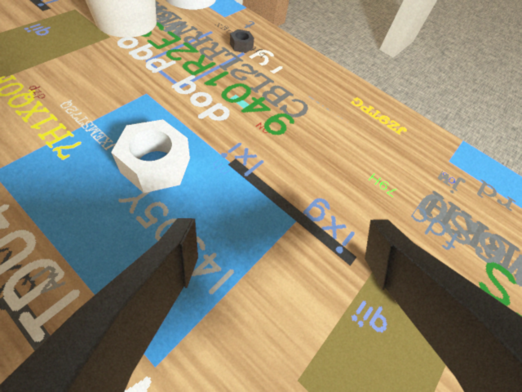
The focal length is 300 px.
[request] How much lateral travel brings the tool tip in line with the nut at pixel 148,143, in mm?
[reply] The arm's lateral step to align the jaws with the nut at pixel 148,143 is 84 millimetres to the left.
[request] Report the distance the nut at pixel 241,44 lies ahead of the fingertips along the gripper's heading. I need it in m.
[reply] The axial distance from the jaws to the nut at pixel 241,44 is 0.165 metres.
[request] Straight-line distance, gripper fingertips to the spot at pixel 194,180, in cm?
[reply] The Euclidean distance from the gripper fingertips to the spot at pixel 194,180 is 7.6 centimetres.
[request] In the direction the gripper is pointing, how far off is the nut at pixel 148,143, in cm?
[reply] Projected onto the approach axis, the distance from the fingertips to the nut at pixel 148,143 comes to 6.0 centimetres.
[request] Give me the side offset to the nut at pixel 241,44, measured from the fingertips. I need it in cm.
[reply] Relative to the jaws, the side-to-side position of the nut at pixel 241,44 is 2.9 centimetres to the left.
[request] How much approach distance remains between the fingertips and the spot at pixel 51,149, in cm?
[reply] The gripper's remaining advance to be level with the spot at pixel 51,149 is 5.6 centimetres.
